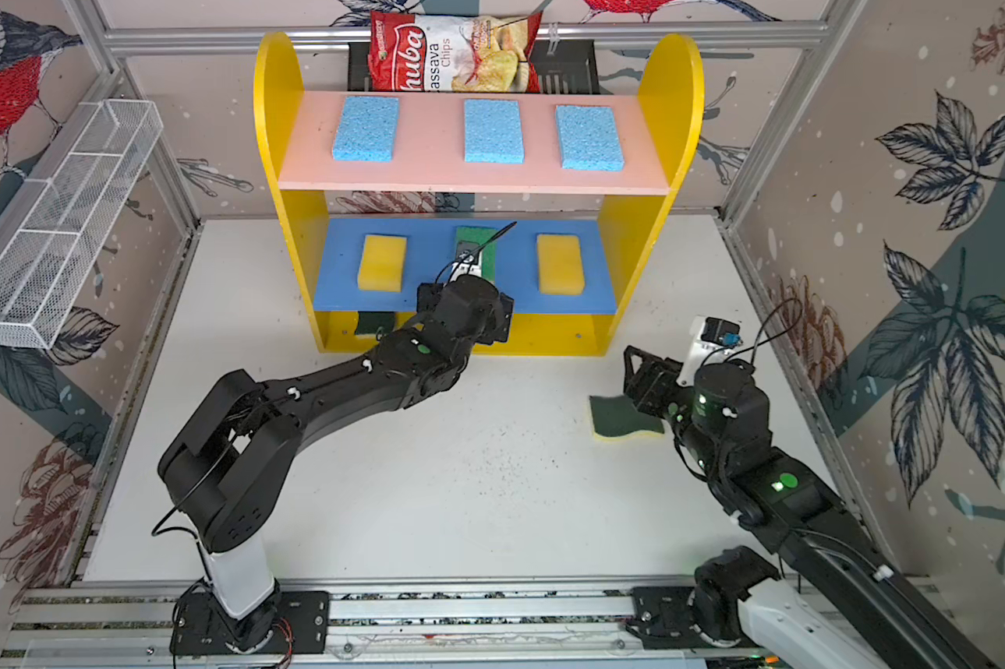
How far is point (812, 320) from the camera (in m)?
1.009
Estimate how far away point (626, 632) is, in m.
0.730
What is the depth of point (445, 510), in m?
0.848
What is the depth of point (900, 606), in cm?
46.5
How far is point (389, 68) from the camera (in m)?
0.897
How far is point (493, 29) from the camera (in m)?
0.866
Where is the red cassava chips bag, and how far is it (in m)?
(493, 53), 0.877 m
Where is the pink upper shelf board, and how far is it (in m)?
(428, 155), 0.740 m
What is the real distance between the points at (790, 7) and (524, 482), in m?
0.883
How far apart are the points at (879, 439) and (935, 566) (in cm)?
17.0
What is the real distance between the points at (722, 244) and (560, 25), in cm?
58.1
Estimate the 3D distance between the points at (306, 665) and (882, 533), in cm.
86.3
